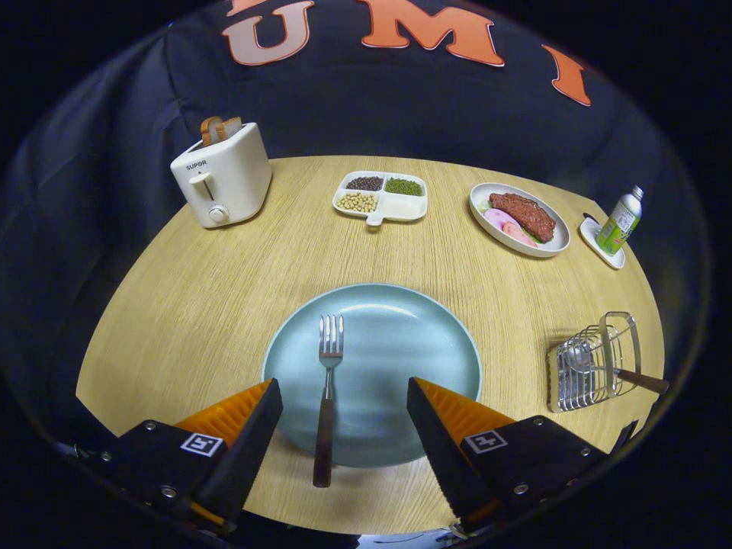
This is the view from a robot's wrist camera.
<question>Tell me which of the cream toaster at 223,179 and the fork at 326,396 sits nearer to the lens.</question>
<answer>The fork</answer>
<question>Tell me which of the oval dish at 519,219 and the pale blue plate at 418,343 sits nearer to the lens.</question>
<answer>The pale blue plate</answer>
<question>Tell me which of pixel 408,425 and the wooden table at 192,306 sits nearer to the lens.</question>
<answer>Pixel 408,425</answer>
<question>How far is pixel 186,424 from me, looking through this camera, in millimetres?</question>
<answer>About 70 millimetres</answer>
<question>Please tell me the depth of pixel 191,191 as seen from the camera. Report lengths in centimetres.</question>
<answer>About 30.2 centimetres</answer>
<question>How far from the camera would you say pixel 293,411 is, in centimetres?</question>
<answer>About 18.5 centimetres</answer>
